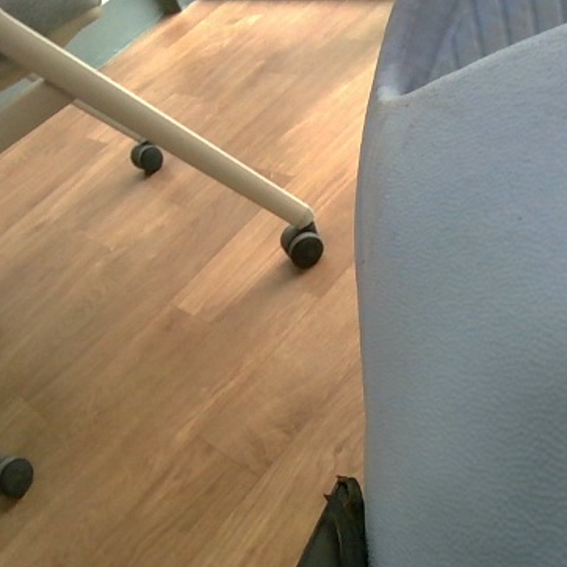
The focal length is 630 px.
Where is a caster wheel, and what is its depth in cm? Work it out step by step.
Position in the image: (303, 246)
Edge pixels: (294, 228), (313, 265)
Size in the image = √((313 - 294)² + (265 - 228)²) = 42 px
Actual size ≈ 5.5 cm
Distance from the camera = focal length · actual size / size in the image = 630 · 5.5 / 42 = 82.5 cm
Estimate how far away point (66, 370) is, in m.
0.89
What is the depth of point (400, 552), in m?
0.07
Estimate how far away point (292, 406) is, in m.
0.71
